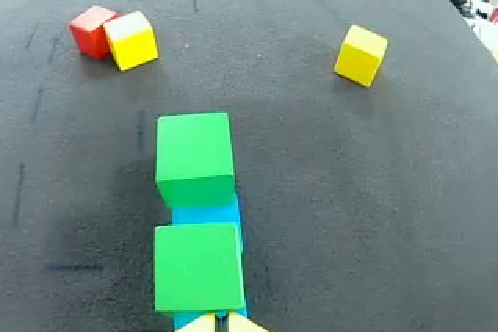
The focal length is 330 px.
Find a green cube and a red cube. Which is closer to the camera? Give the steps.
Green cube: pixel (196, 176), depth ≈ 12.6 cm
Red cube: pixel (88, 25), depth ≈ 21.7 cm
Compare the depths: 12.6 < 21.7
Answer: green cube
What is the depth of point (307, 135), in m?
0.206
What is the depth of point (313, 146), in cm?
20.2
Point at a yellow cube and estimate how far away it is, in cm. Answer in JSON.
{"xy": [364, 49], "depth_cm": 20.4}
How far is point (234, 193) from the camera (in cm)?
14.0
